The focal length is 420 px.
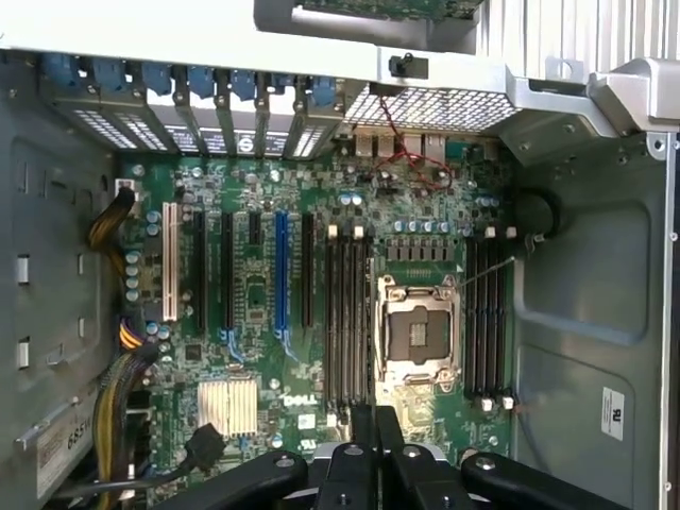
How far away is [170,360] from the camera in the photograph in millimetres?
316

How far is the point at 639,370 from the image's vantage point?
25.2cm

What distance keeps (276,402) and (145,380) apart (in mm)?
100

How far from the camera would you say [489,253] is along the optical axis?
0.365m

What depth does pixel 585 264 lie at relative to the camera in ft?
0.977

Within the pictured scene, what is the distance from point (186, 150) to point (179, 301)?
0.112 m

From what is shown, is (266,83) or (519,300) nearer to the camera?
(266,83)

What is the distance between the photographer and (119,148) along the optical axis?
294 mm

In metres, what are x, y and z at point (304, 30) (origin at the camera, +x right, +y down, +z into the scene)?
(-0.029, -0.189, 0.342)

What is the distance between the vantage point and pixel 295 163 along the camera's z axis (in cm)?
33.3

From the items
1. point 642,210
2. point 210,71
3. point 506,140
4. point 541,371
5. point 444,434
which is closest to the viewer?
point 210,71

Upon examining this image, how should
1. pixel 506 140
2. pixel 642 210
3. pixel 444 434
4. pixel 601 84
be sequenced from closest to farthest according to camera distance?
pixel 601 84, pixel 642 210, pixel 506 140, pixel 444 434

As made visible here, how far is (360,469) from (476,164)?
0.319 m

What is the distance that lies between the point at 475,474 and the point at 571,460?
0.280 metres

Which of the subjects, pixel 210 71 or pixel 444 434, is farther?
pixel 444 434

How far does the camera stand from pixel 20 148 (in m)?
0.184

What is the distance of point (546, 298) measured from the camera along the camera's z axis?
34.0 cm

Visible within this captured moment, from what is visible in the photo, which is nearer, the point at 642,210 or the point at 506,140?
the point at 642,210

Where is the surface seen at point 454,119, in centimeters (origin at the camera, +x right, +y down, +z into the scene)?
(8.1, -9.9, 29.2)

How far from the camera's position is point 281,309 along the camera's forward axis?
0.322 meters

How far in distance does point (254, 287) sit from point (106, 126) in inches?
5.86

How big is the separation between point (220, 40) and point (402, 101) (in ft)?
0.400

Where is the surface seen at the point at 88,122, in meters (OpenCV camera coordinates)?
(-0.141, -0.077, 0.233)
